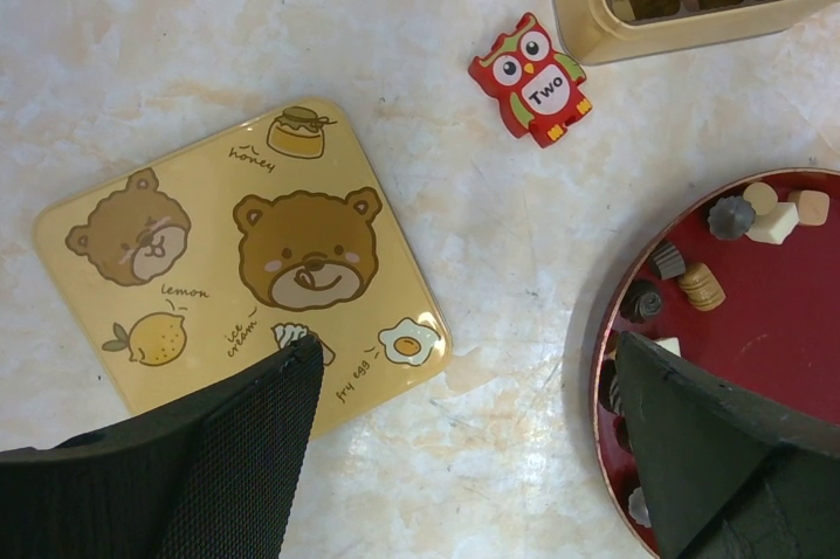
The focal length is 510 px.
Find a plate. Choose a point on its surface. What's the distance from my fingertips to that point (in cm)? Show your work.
Where the fingertips would meet: pixel (469, 346), depth ≈ 14.9 cm
Plate: pixel (232, 252), depth ≈ 28.5 cm
Forward = object depth - fingertip depth = 28.5 - 14.9 = 13.6 cm
Right of the fingertips ≈ -13.4 cm
Down from the fingertips ≈ -3.6 cm
Distance = sqrt(forward^2 + right^2 + down^2) = sqrt(13.6^2 + (-13.4)^2 + (-3.6)^2) = 19.4 cm
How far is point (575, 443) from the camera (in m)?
0.348
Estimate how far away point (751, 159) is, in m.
0.356
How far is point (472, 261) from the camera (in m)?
0.325
